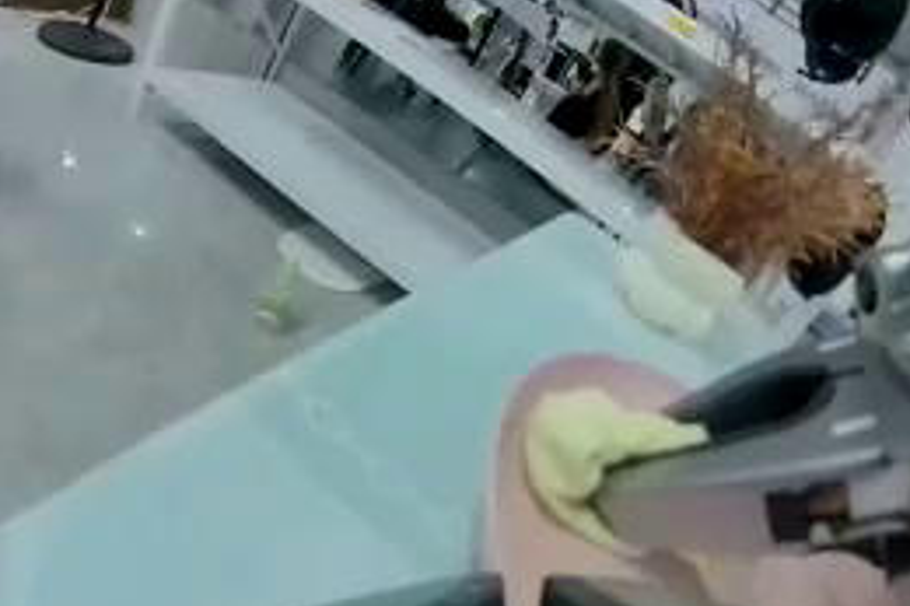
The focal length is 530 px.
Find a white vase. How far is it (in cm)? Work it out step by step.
Position in the image: (677, 285)
Edges: (628, 249), (715, 315)
Size in pixels = √((715 − 628)² + (315 − 249)²) = 109 px
True size ≈ 9.4 cm
Depth = focal length × true size ÷ size in pixels = 530 × 9.4 ÷ 109 = 45.7 cm
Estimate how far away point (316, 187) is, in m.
1.43
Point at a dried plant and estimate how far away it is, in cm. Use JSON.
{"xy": [768, 190], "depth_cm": 36.0}
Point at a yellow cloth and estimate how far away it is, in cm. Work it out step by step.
Position in the image: (582, 432)
Edges: (568, 526), (627, 407)
Size in pixels = √((627 − 568)² + (526 − 407)²) = 133 px
True size ≈ 4.7 cm
Depth = focal length × true size ÷ size in pixels = 530 × 4.7 ÷ 133 = 18.7 cm
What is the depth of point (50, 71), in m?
1.38
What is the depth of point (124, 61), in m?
1.72
